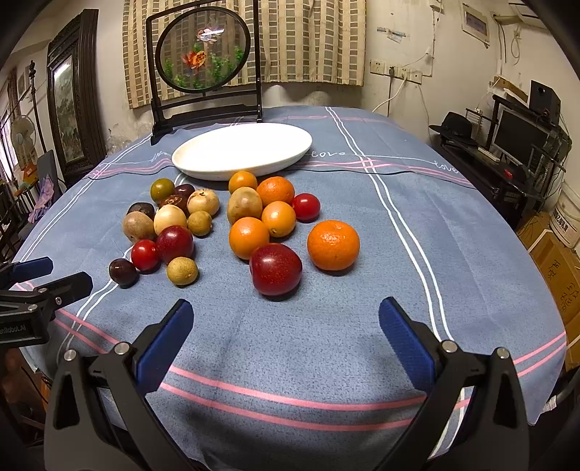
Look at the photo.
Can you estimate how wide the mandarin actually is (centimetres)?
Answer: approx. 4.4 cm
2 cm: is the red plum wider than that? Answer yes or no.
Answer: yes
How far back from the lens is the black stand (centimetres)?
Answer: approx. 46.0 cm
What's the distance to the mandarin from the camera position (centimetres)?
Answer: approx. 17.3 cm
